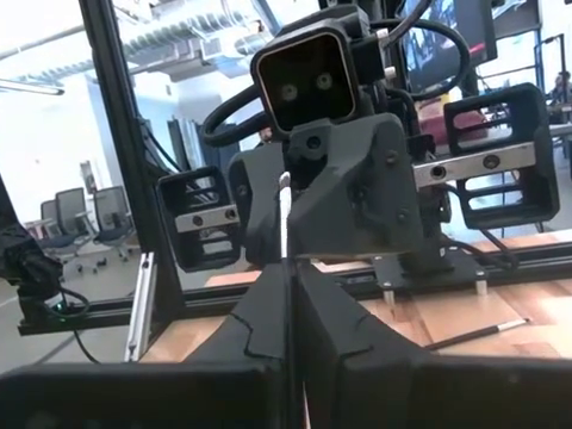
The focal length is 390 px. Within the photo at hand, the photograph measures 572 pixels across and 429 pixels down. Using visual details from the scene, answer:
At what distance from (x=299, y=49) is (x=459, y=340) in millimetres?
319

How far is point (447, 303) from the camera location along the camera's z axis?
1.529ft

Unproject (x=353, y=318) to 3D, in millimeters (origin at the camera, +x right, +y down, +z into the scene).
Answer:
(13, 20, 75)

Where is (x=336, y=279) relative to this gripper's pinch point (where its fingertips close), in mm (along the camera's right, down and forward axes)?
(68, 71, 433)

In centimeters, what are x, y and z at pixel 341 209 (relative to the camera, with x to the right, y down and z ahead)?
(2.1, -0.2, 15.1)

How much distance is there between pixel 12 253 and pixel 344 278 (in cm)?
50.3

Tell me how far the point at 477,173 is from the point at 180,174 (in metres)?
0.16

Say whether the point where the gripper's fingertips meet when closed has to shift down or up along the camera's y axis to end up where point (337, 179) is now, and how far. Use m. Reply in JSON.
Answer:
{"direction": "up", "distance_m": 0.032}

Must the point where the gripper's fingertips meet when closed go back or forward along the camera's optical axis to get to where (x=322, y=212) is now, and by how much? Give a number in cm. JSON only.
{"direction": "forward", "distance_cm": 3.1}

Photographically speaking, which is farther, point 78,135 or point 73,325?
point 78,135

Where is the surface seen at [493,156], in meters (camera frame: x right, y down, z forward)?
(0.091, -0.025, 0.178)

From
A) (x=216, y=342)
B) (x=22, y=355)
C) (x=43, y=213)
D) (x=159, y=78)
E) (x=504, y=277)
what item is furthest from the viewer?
(x=159, y=78)

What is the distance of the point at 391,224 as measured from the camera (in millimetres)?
179

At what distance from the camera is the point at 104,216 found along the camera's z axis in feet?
13.21

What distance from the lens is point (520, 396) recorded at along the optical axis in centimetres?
3.7

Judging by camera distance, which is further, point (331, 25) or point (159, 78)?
point (159, 78)

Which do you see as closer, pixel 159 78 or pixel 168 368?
pixel 168 368

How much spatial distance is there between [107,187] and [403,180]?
4385 millimetres

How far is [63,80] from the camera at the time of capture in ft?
13.11

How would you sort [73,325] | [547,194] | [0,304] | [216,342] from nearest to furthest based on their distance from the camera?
1. [216,342]
2. [547,194]
3. [73,325]
4. [0,304]

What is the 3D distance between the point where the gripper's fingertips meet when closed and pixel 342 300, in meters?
0.03

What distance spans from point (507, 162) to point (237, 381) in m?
0.18

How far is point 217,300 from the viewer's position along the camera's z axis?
550mm

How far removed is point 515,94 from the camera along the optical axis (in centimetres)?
17.7

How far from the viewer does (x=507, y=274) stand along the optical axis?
489 mm

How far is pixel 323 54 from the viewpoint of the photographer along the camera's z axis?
0.20 m

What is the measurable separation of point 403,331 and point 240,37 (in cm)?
476.3
